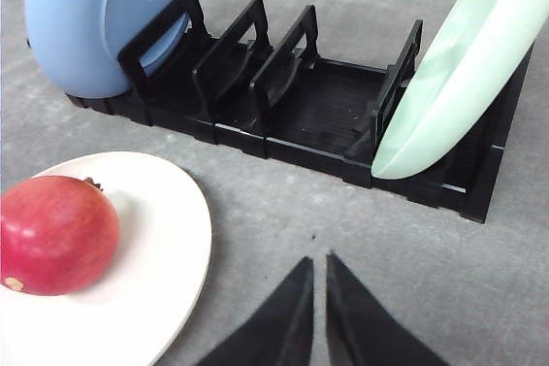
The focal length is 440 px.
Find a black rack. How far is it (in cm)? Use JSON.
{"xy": [281, 103], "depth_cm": 37.7}
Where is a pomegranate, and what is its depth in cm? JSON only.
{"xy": [59, 239], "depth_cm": 26.5}
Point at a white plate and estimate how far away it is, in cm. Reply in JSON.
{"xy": [93, 339], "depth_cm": 28.9}
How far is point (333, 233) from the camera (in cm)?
31.4
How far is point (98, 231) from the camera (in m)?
0.286
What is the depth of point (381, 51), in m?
0.428
